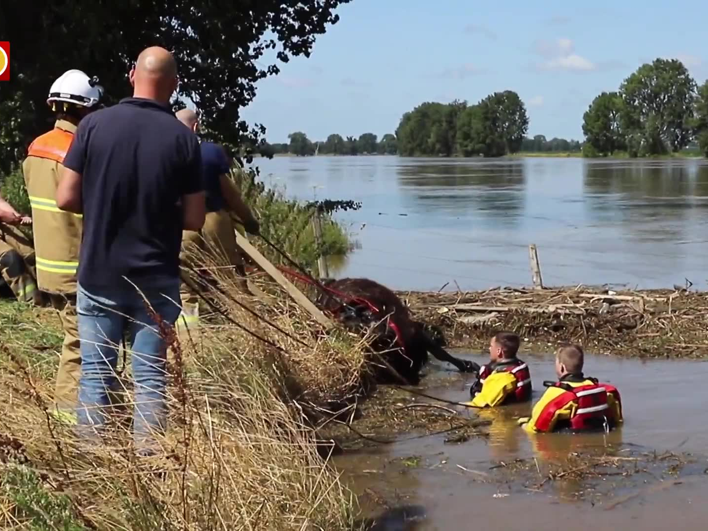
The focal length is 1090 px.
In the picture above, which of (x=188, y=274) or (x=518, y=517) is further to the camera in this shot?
(x=188, y=274)

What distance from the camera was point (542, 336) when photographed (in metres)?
10.7

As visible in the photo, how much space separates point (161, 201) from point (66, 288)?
128 cm

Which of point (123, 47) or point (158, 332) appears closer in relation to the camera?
point (158, 332)

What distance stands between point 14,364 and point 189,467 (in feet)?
2.48

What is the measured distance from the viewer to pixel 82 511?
3.64 meters

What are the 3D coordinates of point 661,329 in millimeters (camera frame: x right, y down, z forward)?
(2981, 623, 10553)

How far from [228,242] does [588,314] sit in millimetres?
4792

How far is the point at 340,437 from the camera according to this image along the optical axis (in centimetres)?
682

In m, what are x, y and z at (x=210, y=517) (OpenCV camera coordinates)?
(-0.50, 0.87, 3.79)

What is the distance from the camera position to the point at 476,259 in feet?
73.0

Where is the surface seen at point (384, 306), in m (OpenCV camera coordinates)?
(0.25, 0.33, 8.87)

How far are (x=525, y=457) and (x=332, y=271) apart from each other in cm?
1435

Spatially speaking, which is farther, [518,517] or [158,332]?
[518,517]

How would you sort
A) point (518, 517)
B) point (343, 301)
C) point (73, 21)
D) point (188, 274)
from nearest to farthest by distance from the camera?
point (518, 517)
point (188, 274)
point (343, 301)
point (73, 21)

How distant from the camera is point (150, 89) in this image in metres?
4.47

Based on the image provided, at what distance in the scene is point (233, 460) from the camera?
405 centimetres

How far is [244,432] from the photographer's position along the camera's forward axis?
14.0 feet

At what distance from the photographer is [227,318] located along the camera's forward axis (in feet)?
21.9

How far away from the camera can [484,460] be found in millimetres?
6478

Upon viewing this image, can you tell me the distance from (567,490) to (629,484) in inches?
15.0

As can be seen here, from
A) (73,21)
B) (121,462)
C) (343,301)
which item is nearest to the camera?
(121,462)

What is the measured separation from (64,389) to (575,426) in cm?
354
